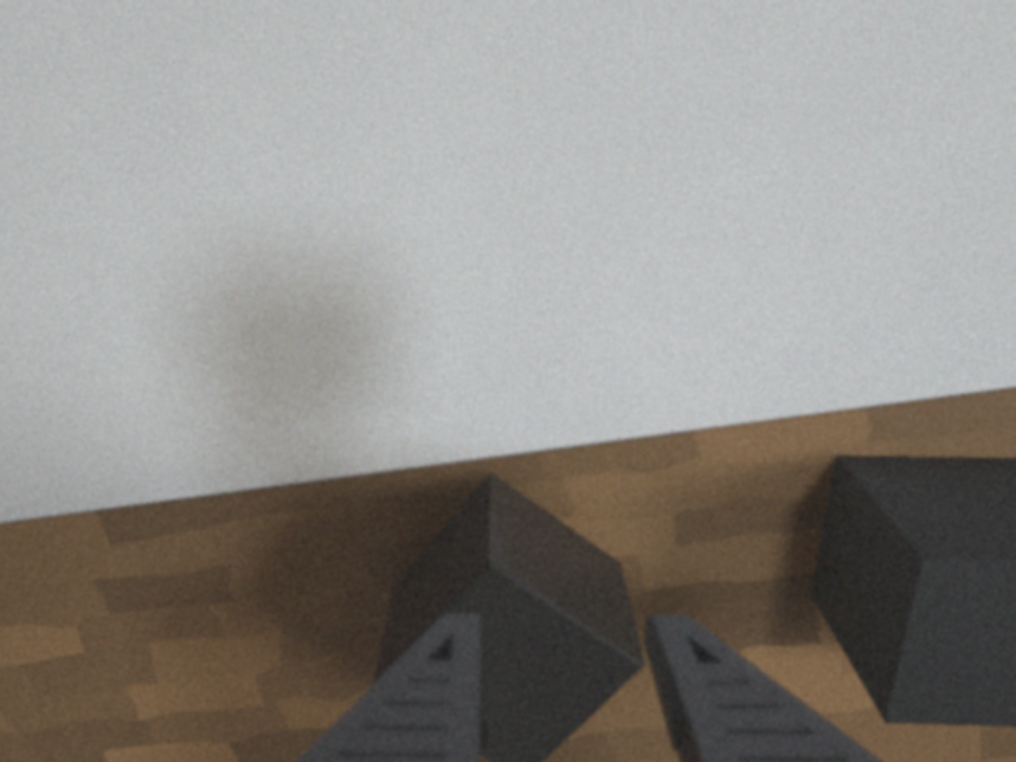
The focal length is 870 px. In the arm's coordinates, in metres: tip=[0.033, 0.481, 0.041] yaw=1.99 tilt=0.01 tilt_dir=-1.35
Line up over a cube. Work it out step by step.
Cube: pixel (533, 619)
Where the gripper would land: (544, 446)
Offset right in the picture ≈ -0.002 m
Offset up in the picture ≈ -0.014 m
Picture right, in the arm's axes = (cos(yaw), sin(yaw)) = (cos(1.99), sin(1.99)) = (-0.407, 0.913)
Picture up, in the arm's axes = (-sin(yaw), cos(yaw)) = (-0.913, -0.407)
Move = offset right * picture right + offset up * picture up = -0.002 * (-0.407, 0.913) + (-0.014) * (-0.913, -0.407) = (0.014, 0.004) m
Goal = tip + move = (0.033, 0.481) + (0.014, 0.004) = (0.047, 0.485) m
Distance to move = sqrt(0.014^2 + 0.004^2) = 0.015 m
Already lined up (within 0.02 m)? 0.015 < 0.02, so yes
